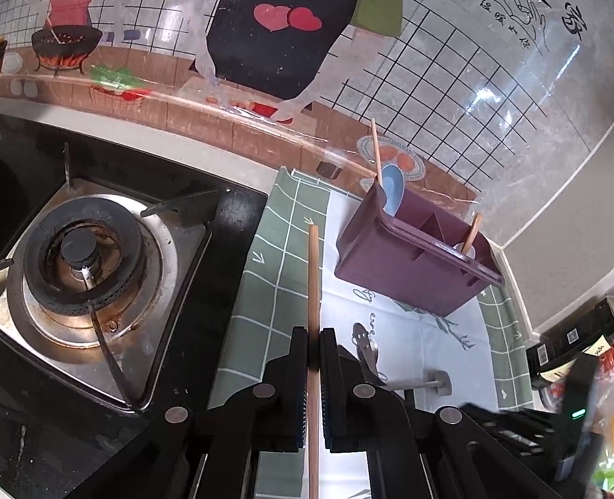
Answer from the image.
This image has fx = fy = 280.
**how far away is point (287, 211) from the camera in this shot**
348 mm

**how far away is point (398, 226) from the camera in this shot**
245 mm

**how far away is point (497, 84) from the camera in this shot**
271 mm

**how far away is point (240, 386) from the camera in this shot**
194 mm

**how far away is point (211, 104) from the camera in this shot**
347 mm

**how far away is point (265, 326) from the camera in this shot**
236 mm

